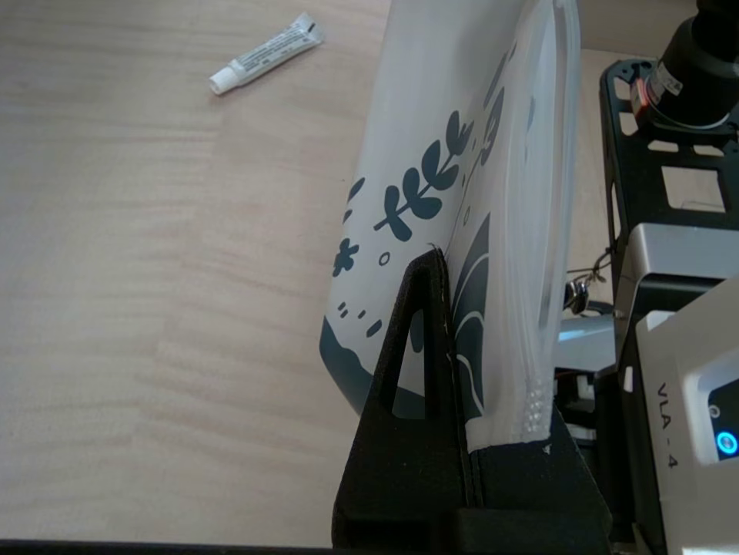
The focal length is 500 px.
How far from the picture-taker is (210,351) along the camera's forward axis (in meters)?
0.215

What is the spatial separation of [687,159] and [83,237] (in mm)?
508

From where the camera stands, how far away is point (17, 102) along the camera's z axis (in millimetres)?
270

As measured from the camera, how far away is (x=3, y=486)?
0.187 m

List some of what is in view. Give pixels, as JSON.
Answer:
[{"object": "bag", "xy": [462, 139]}]

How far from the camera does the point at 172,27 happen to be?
0.308 metres

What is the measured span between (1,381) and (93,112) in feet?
0.466

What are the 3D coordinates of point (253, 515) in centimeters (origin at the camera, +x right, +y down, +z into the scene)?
(-4.2, 8.7, 18.6)

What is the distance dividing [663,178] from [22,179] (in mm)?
490

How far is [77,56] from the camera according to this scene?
288 mm

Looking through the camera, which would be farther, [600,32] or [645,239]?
[600,32]

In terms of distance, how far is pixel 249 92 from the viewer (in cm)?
28.7

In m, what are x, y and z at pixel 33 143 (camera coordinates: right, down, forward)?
(-0.165, -0.066, 0.259)

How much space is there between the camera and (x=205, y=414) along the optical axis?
7.97 inches

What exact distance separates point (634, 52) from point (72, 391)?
1.746 metres

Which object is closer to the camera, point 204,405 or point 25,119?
point 204,405

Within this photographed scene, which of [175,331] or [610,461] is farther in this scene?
[610,461]

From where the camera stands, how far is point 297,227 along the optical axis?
24.6 centimetres
